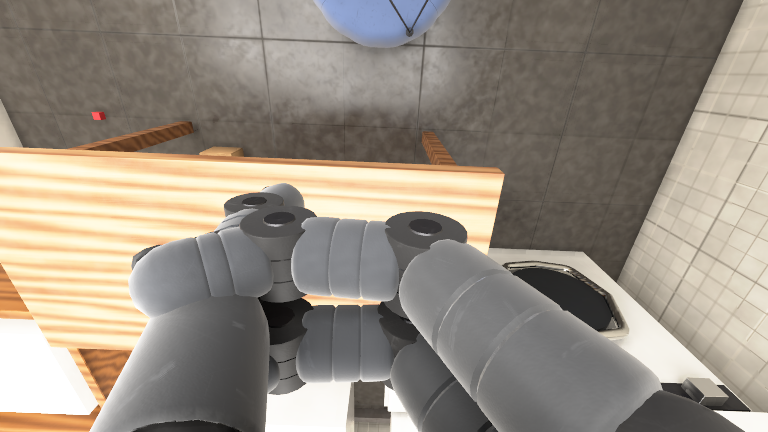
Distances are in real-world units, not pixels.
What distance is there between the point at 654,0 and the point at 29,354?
8.500 feet

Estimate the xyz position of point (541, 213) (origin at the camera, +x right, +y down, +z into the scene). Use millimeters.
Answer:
(804, -13, 1563)

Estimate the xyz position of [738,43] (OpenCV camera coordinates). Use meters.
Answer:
(1.363, -0.663, 1.178)

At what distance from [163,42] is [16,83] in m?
0.713

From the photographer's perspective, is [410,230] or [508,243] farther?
[508,243]

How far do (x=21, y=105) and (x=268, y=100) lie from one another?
1.118 m

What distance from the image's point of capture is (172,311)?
7.0 centimetres

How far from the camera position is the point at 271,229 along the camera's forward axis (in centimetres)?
8.2

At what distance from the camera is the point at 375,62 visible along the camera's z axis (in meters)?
1.279

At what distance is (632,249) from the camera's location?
1.637m

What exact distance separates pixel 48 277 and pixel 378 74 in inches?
49.28

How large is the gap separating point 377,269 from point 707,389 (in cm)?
133.3

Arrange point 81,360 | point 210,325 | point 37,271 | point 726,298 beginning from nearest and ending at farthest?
point 210,325, point 37,271, point 81,360, point 726,298

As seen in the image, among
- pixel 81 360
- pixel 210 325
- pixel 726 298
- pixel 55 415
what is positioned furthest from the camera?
pixel 55 415

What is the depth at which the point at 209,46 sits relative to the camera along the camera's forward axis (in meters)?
1.263

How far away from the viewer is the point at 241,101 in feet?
4.439

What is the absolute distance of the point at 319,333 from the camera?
0.296 ft

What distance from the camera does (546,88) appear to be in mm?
1311

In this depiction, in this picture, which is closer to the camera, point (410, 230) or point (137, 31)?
point (410, 230)

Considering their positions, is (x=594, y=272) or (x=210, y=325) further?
(x=594, y=272)

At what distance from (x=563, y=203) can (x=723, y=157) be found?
57.5 cm

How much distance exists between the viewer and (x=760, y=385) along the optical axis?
3.502 ft

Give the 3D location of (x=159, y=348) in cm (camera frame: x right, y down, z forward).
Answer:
(-4.4, 2.6, 6.0)
